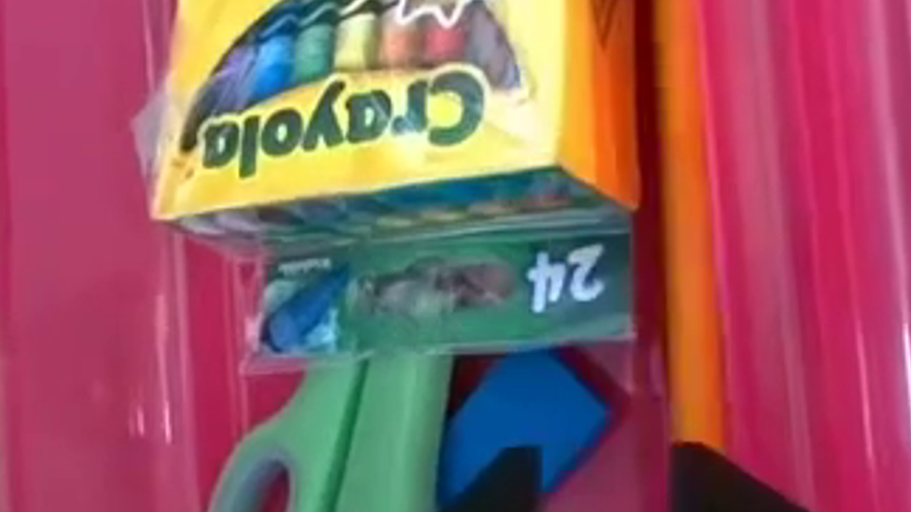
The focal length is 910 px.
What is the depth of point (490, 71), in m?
0.112
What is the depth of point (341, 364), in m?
0.142
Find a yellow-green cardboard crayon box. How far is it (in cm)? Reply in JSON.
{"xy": [392, 26], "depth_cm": 11.8}
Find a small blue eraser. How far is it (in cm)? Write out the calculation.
Pixel: (530, 420)
Edges: (444, 434), (611, 411)
Size in the image = sqrt((611 - 444)**2 + (434 - 411)**2) = 169 px
Physical size ~ 2.7 cm
Depth = focal length * physical size / size in the image = 910 * 2.7 / 169 = 14.5 cm
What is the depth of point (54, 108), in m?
0.176
